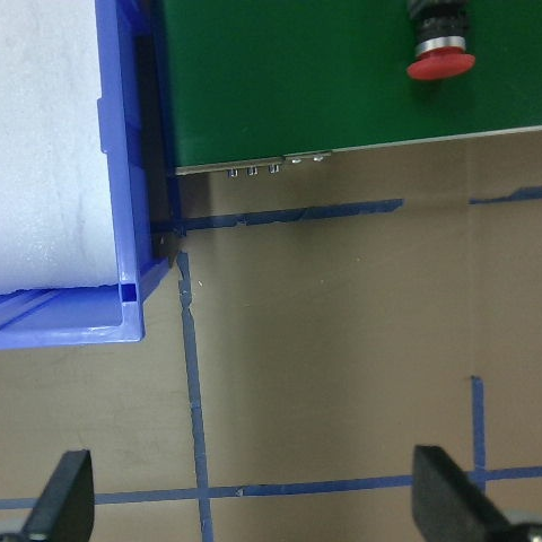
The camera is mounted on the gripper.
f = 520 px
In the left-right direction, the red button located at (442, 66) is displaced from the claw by 0.13m to the right.
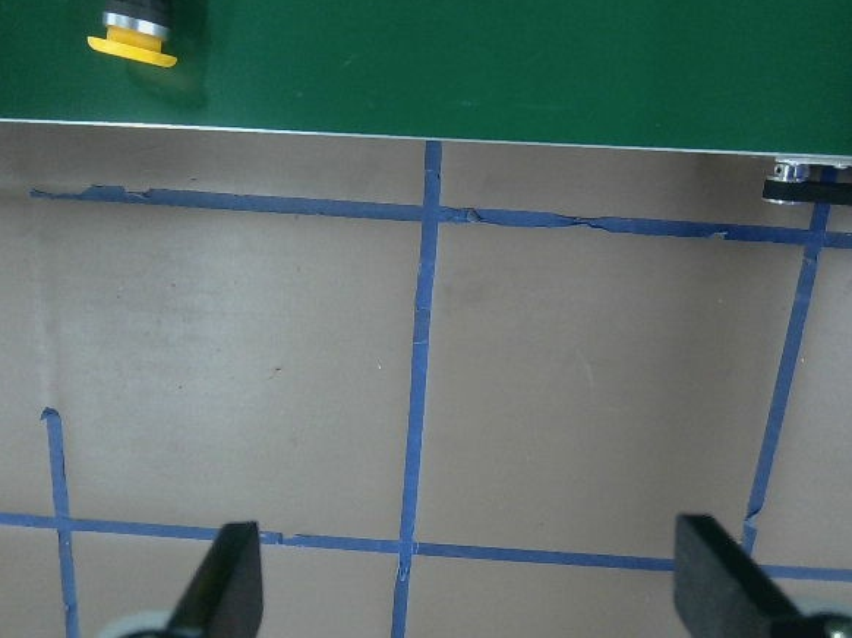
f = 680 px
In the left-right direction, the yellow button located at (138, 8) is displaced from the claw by 0.14m to the left.
